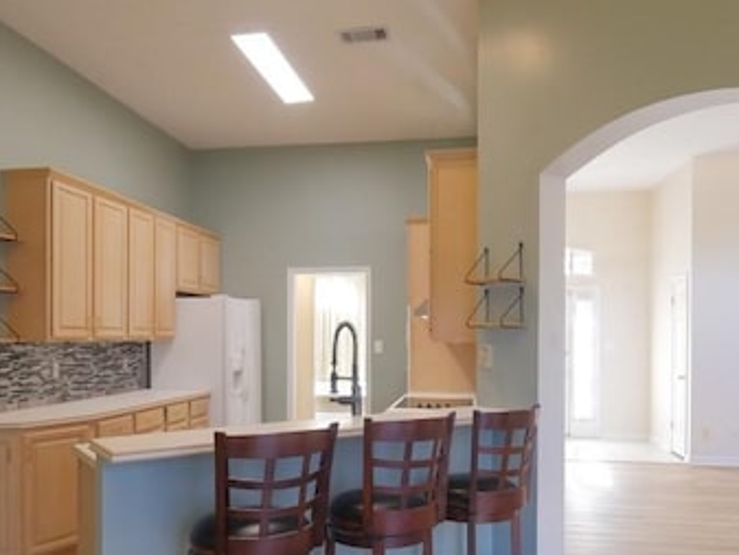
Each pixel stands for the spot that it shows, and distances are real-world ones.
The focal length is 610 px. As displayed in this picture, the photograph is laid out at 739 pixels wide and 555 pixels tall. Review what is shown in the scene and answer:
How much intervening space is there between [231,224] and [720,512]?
529 centimetres

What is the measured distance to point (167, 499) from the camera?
2172mm

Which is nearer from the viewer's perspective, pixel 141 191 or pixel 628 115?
pixel 628 115

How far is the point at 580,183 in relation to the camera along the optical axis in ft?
25.6

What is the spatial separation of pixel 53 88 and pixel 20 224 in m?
1.24

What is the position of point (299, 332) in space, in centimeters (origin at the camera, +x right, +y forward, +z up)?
(-80, 696, -66)

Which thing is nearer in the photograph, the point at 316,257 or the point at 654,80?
the point at 654,80

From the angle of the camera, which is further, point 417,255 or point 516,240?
point 417,255

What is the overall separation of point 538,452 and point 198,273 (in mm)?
4111

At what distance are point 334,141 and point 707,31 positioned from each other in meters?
4.40

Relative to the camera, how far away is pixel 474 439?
2470 mm

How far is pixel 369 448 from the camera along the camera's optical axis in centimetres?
214

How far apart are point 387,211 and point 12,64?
3.43 metres

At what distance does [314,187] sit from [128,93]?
199 centimetres

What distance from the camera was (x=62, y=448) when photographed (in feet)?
11.9

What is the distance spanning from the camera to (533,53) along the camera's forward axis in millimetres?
3206

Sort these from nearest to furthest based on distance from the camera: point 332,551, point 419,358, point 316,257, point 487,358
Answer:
1. point 332,551
2. point 487,358
3. point 419,358
4. point 316,257

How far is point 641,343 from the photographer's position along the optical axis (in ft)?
26.1

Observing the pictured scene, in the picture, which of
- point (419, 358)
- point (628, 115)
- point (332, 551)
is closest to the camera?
point (332, 551)

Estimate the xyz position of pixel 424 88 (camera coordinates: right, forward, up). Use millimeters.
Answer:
(446, 5187, 1489)

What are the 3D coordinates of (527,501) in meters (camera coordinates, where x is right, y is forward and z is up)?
(0.75, 2.81, -1.07)

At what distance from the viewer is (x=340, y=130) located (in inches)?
244

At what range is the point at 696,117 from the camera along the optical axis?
18.0ft
